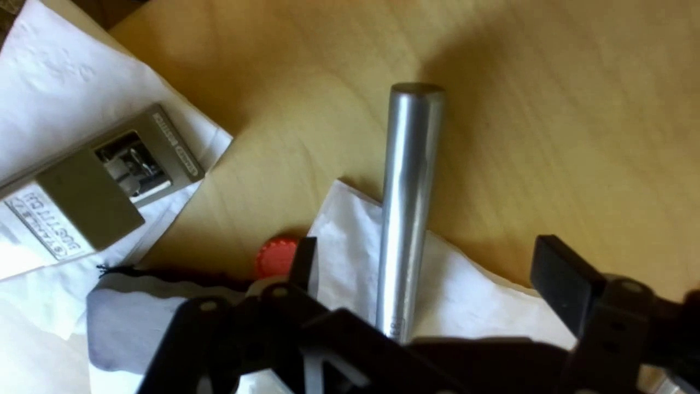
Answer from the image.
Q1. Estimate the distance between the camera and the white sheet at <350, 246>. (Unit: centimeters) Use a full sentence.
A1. The camera's distance to the white sheet at <350, 246> comes out to 19.1 cm.

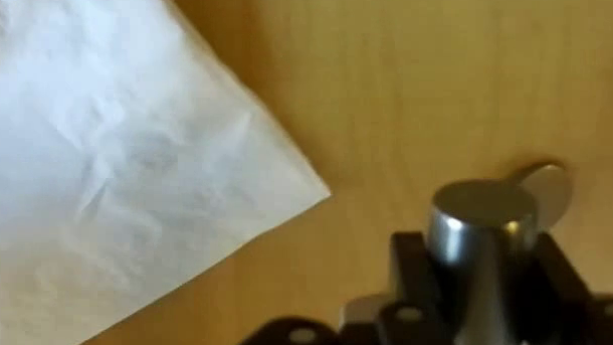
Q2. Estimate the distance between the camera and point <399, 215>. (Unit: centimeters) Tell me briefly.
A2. The camera's distance to point <399, 215> comes out to 24.5 cm.

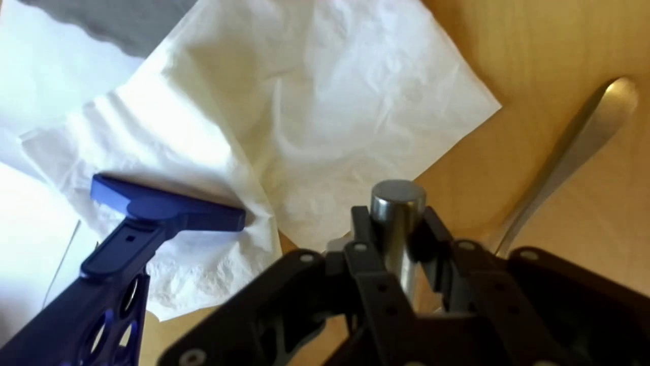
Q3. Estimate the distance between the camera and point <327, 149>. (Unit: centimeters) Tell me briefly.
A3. The camera's distance to point <327, 149> comes out to 23.9 cm.

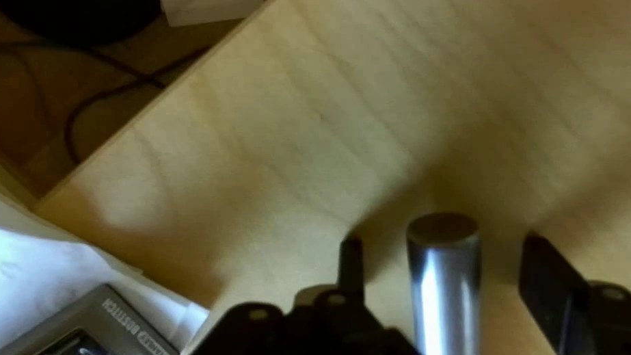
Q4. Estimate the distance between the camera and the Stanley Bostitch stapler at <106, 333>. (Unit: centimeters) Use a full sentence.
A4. The camera's distance to the Stanley Bostitch stapler at <106, 333> comes out to 16.8 cm.

